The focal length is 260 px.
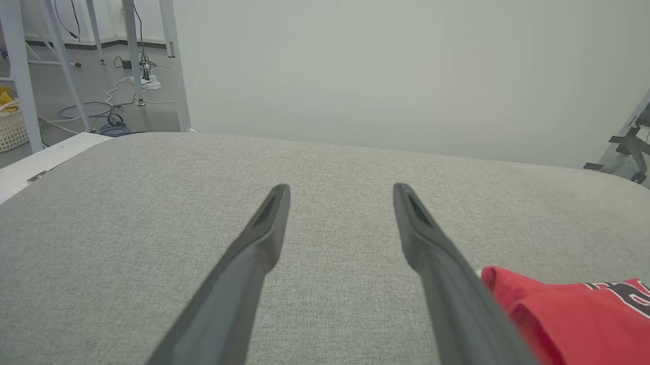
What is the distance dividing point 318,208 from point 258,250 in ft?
0.716

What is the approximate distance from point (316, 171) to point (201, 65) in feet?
1.474

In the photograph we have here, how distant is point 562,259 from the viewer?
0.269m

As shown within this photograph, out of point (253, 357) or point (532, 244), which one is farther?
point (532, 244)

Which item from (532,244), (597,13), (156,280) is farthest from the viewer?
(597,13)

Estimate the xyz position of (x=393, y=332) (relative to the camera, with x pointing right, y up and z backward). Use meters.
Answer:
(0.052, -0.113, -0.196)

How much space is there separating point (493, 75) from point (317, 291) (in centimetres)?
63.5

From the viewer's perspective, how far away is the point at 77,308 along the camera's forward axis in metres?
0.188

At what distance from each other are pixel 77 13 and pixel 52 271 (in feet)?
9.229

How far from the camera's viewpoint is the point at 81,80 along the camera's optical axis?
1648 millimetres

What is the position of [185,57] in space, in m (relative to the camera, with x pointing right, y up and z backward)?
(-0.321, 0.290, -0.591)

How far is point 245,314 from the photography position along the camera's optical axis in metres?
0.067

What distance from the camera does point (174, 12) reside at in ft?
1.769

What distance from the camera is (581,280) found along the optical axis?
25.0 cm

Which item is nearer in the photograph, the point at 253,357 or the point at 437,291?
the point at 437,291

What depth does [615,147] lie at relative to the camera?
2.205ft

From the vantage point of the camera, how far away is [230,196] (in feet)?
0.978

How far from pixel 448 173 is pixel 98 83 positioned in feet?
7.061

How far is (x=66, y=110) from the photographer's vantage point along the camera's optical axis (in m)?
1.271

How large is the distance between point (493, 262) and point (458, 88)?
1.587ft

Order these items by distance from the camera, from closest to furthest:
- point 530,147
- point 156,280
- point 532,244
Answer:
point 156,280
point 532,244
point 530,147

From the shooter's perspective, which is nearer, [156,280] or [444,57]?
[156,280]

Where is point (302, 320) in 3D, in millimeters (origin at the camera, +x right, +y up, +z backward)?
(-16, -104, -198)
